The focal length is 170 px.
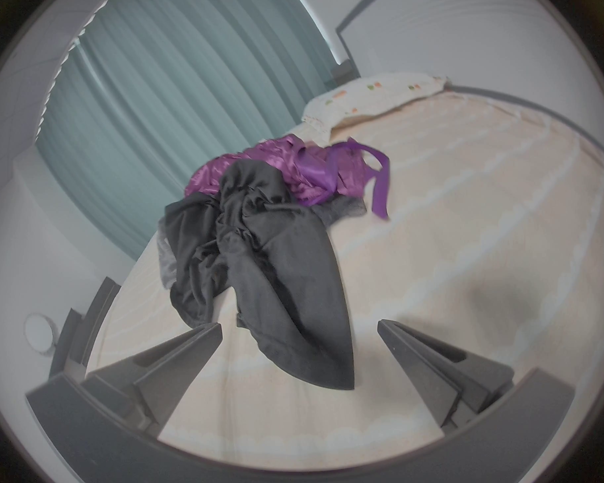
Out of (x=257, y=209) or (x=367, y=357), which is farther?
(x=257, y=209)

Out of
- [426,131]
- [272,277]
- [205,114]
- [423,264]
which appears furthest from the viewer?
[205,114]

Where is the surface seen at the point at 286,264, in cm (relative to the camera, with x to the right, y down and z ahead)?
(-1.6, 2.5, 17.9)

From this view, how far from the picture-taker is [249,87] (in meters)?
0.948

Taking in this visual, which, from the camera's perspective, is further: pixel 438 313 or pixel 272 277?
pixel 272 277

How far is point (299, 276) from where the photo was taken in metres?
0.163

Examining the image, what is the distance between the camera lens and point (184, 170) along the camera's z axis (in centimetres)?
126.8

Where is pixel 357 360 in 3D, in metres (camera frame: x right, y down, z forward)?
(0.040, 0.083, 0.102)

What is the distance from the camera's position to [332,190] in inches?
8.77

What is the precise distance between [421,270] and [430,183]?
0.389ft

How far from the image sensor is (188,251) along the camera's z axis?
246 mm

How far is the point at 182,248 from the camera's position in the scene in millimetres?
245

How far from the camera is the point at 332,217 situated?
0.206 metres

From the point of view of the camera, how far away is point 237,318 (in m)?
0.175

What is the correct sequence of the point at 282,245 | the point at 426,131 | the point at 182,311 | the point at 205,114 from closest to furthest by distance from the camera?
the point at 282,245, the point at 182,311, the point at 426,131, the point at 205,114

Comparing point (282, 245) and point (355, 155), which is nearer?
point (282, 245)

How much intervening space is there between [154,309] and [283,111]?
1423 millimetres

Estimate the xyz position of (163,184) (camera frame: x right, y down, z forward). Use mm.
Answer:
(-1323, -553, 1306)

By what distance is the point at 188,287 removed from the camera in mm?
242

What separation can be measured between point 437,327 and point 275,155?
303 mm

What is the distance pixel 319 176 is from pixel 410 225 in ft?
0.456

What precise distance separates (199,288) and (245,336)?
4.73 inches

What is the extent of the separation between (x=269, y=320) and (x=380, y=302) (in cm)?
9.3
